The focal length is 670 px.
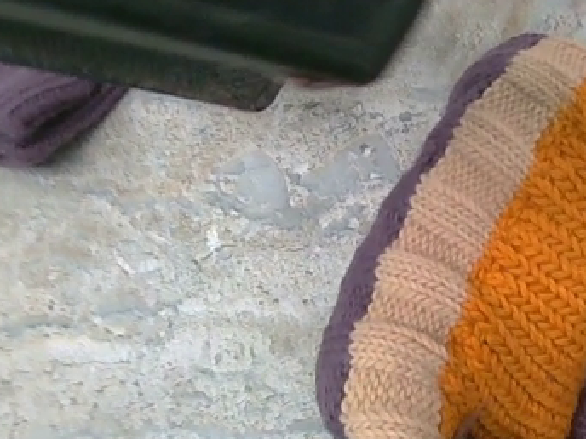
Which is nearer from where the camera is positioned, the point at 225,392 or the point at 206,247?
the point at 225,392

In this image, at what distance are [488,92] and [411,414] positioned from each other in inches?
1.78

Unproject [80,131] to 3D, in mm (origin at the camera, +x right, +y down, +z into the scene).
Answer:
(-59, -25, 198)

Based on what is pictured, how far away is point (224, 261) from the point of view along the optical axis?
0.152 metres

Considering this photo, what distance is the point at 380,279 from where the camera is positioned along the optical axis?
0.087 m

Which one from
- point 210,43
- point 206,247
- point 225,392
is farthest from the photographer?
point 206,247

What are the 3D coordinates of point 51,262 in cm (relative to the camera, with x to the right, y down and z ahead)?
(-6.0, 1.1, 17.8)

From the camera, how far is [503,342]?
8.6 cm

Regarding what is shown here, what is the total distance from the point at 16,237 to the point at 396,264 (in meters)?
0.134

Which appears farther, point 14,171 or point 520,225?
point 14,171

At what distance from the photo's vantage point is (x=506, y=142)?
3.52 inches

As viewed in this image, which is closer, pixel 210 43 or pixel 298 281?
pixel 210 43

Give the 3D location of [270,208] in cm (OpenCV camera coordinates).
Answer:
(-0.5, -0.2, 15.3)

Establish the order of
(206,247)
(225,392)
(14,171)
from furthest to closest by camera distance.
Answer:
(14,171), (206,247), (225,392)

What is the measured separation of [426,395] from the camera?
0.080 meters

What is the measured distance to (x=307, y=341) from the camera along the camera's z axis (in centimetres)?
13.2

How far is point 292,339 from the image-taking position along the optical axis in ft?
0.438

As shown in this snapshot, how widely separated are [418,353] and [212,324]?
0.071 meters

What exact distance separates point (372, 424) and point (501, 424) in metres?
0.020

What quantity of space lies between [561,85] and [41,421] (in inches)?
5.08

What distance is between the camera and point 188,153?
0.570ft

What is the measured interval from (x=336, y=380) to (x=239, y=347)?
5.8cm

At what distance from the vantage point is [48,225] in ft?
0.609
